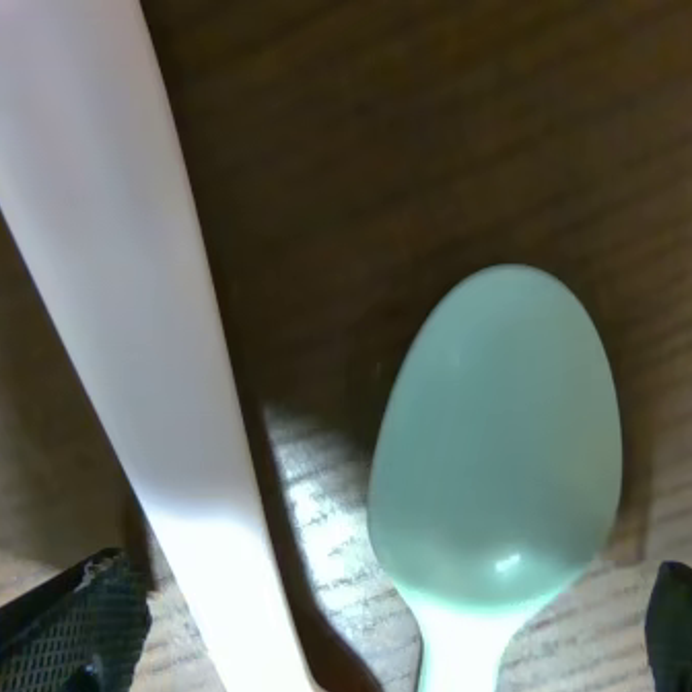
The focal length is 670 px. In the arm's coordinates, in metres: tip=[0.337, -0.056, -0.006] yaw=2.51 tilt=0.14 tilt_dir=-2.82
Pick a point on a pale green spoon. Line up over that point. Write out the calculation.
Pale green spoon: pixel (497, 474)
Spot straight below the gripper: (382, 582)
Offset right in the image ≈ 0.015 m
Offset up in the image ≈ 0.022 m
Image right, in the arm's axes = (cos(yaw), sin(yaw)) = (cos(2.51), sin(2.51)) = (-0.807, 0.590)
Image up, in the arm's axes = (-sin(yaw), cos(yaw)) = (-0.590, -0.807)
Move = offset right * image right + offset up * image up = 0.015 * (-0.807, 0.590) + 0.022 * (-0.590, -0.807) = (-0.025, -0.009) m
Target = tip + move = (0.337, -0.056) + (-0.025, -0.009) = (0.312, -0.065) m
Distance to move = sqrt((-0.025)^2 + (-0.009)^2) = 0.027 m
Lined up already (within 0.02 m)? 0.027 >= 0.02, so no
